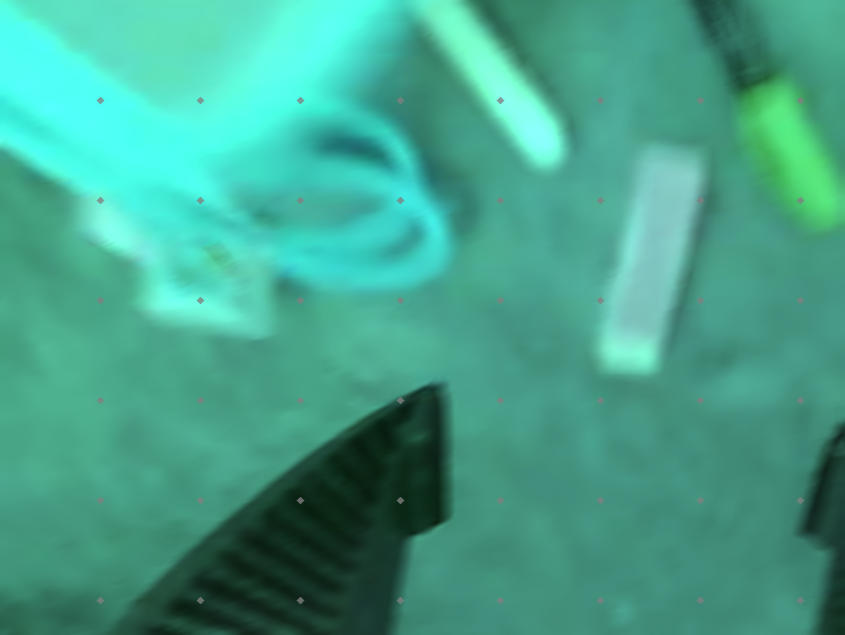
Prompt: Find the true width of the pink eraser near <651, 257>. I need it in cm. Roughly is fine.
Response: 2 cm.

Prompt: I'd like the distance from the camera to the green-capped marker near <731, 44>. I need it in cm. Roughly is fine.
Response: 23 cm.

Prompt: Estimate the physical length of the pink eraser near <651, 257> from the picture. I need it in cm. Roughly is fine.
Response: 6 cm.

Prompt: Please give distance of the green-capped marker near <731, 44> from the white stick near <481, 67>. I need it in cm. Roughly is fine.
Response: 7 cm.

